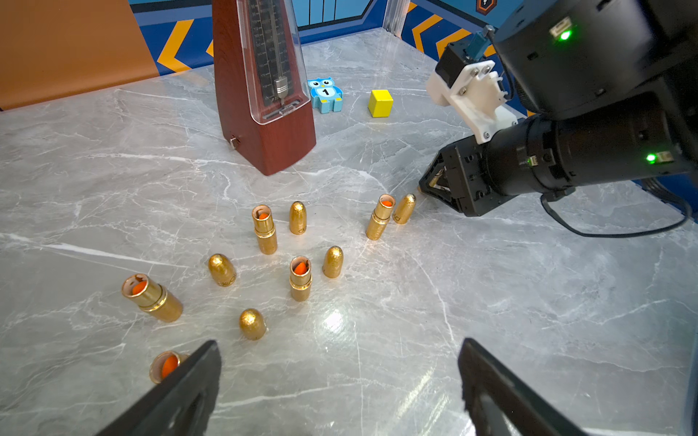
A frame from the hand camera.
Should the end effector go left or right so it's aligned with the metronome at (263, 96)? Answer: Left
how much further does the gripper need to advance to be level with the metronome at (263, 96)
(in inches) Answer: ~8.6 inches
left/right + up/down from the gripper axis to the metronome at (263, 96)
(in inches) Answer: Left 3.2 inches, then up 2.9 inches
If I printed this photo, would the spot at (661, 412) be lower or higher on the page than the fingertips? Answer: Lower
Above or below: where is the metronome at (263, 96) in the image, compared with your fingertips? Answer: Above
